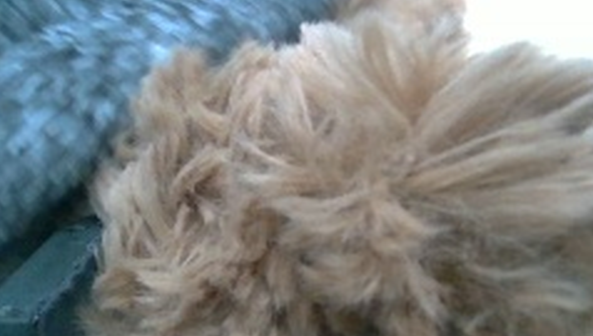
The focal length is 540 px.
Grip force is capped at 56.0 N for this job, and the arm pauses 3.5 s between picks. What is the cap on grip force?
56.0 N

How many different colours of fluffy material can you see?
Two

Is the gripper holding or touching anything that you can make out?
Can't tell for sure

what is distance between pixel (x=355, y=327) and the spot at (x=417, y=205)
~2 cm

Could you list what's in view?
Tan fur, blue-grey fuzzy material, dark hard-edged object, bright white area

